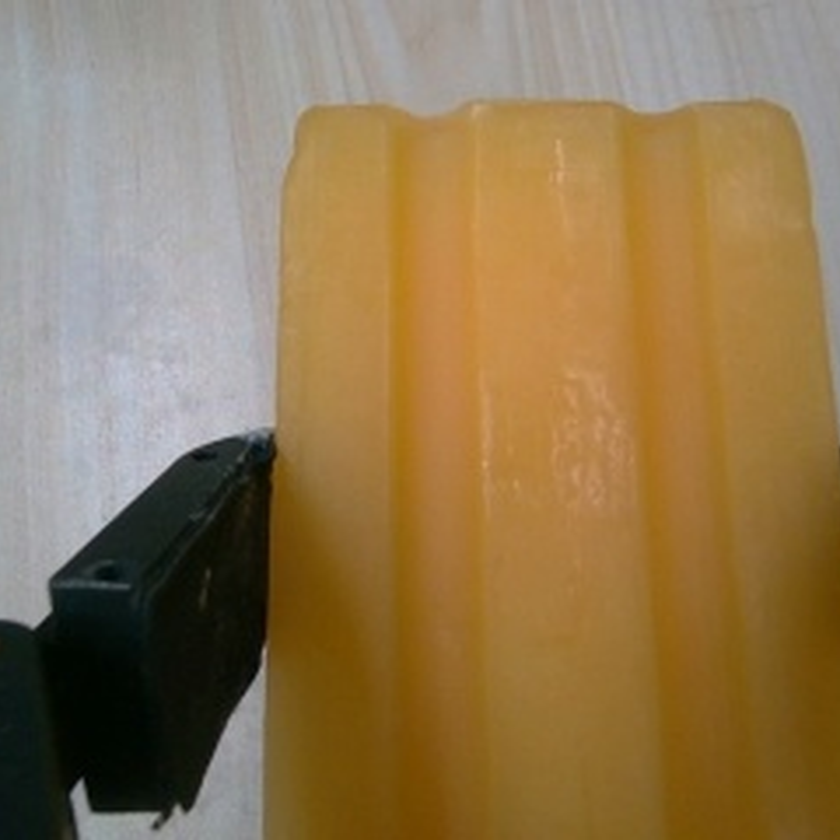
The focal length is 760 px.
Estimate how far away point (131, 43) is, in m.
0.205
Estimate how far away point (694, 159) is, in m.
0.085
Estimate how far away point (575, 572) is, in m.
0.076
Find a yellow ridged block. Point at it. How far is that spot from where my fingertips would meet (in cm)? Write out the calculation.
Where the fingertips would meet: pixel (538, 463), depth ≈ 11.2 cm
Yellow ridged block: pixel (565, 628), depth ≈ 7.5 cm
Forward = object depth - fingertip depth = 7.5 - 11.2 = -3.7 cm
Right of the fingertips ≈ 0.0 cm
Down from the fingertips ≈ 1.4 cm
Straight-line distance = √(forward² + right² + down²) = √((-3.7)² + 0.0² + 1.4²) = 4.0 cm
